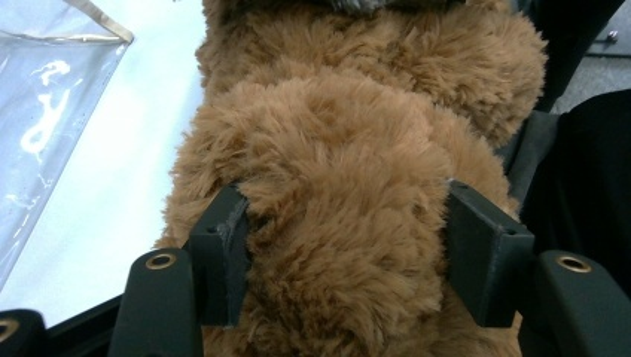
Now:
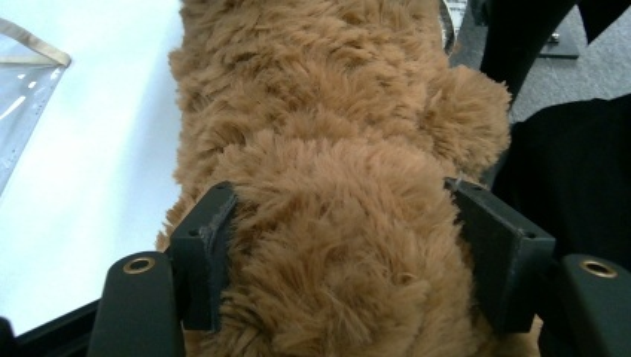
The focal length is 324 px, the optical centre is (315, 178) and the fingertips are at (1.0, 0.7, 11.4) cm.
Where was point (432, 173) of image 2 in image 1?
[489, 100]
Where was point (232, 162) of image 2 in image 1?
[300, 99]
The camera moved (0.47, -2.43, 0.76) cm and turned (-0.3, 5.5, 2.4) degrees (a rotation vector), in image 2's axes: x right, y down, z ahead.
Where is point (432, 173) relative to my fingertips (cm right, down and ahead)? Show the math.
Same point in image 1: (489, 100)
Lens distortion: small
Without the rotation = (489, 100) rotated by (0.3, -5.5, -2.4) degrees = (448, 95)
Disparity in y = 95 - 173 = -78 px
Pixels from centre = 95 - 178 = -83 px
Depth = (focal length * move down - pixels from centre * move ahead) / disparity = (324 * (-2.43) - (-83) * 0.76) / (-78) = (-787.32 - (-63.08)) / (-78) = -724.24 / (-78) = 9.3 cm
Right of the camera = (x - centre x) * depth / focal length = (432 - 315) * 9.3 / 324 = 3.4 cm
Down from the camera = (y - centre y) * depth / focal length = (173 - 178) * 9.3 / 324 = -0.1 cm
Offset = (right, down, depth) - fingertips = (3.4, -0.1, 9.3) - (1.0, 0.7, 11.4) = (2.4, -0.8, -2.1) cm
If I closed now, would that point be between the fingertips? maybe
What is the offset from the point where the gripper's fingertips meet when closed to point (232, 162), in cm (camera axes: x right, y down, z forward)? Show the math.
Same point in image 1: (300, 99)
Lens distortion: small
Without the rotation = (300, 99) rotated by (0.3, -5.5, -2.4) degrees = (265, 98)
Disparity in y = 98 - 162 = -64 px
Pixels from centre = 98 - 178 = -80 px
Depth = (focal length * move down - pixels from centre * move ahead) / disparity = (324 * (-2.43) - (-80) * 0.76) / (-64) = (-787.32 - (-60.8)) / (-64) = -726.52 / (-64) = 11.4 cm
Right of the camera = (x - centre x) * depth / focal length = (232 - 315) * 11.4 / 324 = -2.9 cm
Down from the camera = (y - centre y) * depth / focal length = (162 - 178) * 11.4 / 324 = -0.6 cm
Offset = (right, down, depth) - fingertips = (-2.9, -0.6, 11.4) - (1.0, 0.7, 11.4) = (-3.9, -1.3, 0.0) cm
If I closed now, would that point be between the fingertips? maybe
